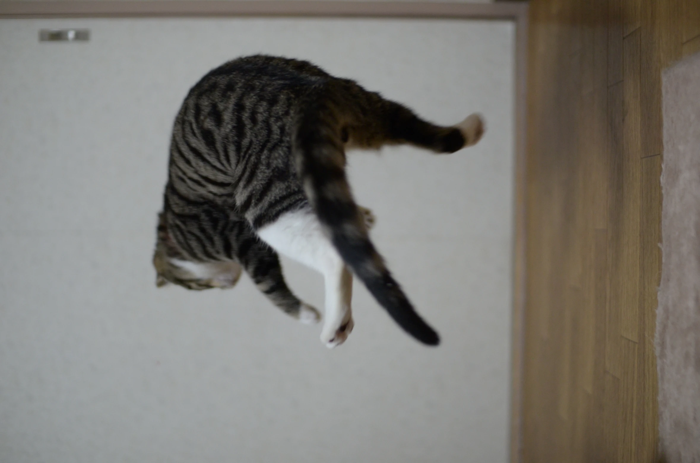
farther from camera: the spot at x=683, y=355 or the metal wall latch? the metal wall latch
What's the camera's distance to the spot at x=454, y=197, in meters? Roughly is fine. 0.92 m
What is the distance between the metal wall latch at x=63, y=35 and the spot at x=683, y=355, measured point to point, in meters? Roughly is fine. 0.91 m
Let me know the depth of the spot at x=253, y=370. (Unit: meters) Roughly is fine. 0.94 m
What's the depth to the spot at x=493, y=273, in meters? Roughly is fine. 0.94 m
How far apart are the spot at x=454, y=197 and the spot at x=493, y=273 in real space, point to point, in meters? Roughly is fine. 0.15 m
